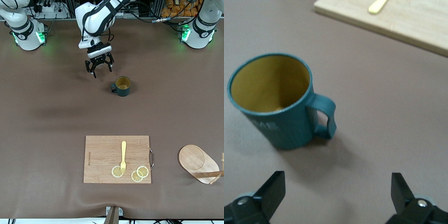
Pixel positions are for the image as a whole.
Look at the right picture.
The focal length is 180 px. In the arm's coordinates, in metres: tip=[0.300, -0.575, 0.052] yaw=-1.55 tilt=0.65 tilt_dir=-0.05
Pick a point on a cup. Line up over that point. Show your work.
Cup: at (279, 100)
Spot straight below the gripper: (339, 193)
Error right in the image ≈ -0.090 m
Error up in the image ≈ 0.125 m
Image right, in the arm's axes = (cos(yaw), sin(yaw)) = (cos(-1.55), sin(-1.55)) = (0.021, -1.000)
Image up, in the arm's axes = (-sin(yaw), cos(yaw)) = (1.000, 0.021)
Move = error right × image right + error up × image up = -0.090 × (0.021, -1.000) + 0.125 × (1.000, 0.021) = (0.123, 0.093) m
Goal = tip + move = (0.300, -0.575) + (0.123, 0.093) = (0.423, -0.482) m
Length of the move = √(0.123² + 0.093²) = 0.154 m
Lined up already (within 0.02 m)? 0.154 ≥ 0.02, so no
